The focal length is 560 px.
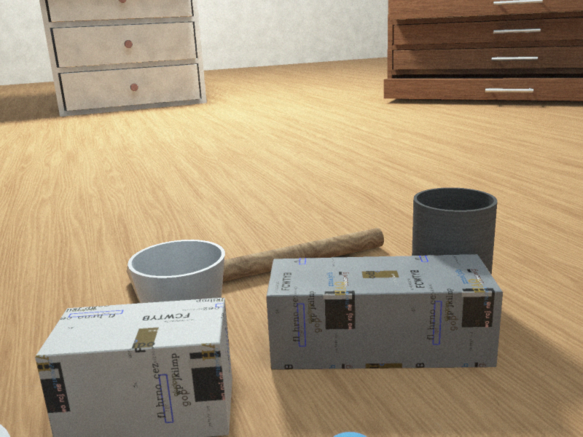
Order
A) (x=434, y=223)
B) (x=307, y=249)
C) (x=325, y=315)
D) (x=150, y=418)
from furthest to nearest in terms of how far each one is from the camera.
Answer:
(x=307, y=249), (x=434, y=223), (x=325, y=315), (x=150, y=418)

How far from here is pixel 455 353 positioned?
46.6cm

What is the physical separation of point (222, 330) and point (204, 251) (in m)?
0.149

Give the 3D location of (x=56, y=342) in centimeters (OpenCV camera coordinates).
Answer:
(-16.2, 8.6, 39.0)

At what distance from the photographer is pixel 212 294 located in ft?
1.639

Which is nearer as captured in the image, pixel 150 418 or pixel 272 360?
pixel 150 418

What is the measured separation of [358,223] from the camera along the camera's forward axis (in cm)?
81.3

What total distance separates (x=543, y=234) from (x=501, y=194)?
7.28 inches

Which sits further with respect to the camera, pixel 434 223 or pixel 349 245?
pixel 349 245

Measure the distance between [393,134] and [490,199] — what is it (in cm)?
90.1

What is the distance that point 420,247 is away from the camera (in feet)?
1.771

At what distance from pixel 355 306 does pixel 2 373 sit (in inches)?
12.33

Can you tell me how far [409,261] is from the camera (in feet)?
1.664

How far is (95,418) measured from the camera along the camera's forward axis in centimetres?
39.4

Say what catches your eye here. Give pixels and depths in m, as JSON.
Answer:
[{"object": "box", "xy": [138, 371], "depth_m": 0.384}]

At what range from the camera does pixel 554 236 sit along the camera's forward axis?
2.412 feet

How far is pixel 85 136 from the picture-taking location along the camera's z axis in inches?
62.67

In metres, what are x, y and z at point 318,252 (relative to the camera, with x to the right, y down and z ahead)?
(0.033, 0.041, 0.679)
